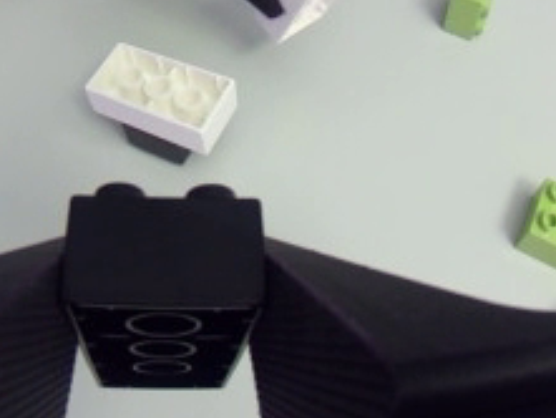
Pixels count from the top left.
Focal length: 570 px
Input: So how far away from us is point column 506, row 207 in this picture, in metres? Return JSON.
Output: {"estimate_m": 0.27}
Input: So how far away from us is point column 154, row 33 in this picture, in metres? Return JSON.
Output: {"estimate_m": 0.32}
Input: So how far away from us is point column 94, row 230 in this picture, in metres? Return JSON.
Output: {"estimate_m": 0.09}
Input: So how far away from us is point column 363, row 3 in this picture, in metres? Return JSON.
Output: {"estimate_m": 0.33}
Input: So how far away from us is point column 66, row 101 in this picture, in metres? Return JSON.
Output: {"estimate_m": 0.30}
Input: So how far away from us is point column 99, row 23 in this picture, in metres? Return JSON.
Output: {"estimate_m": 0.33}
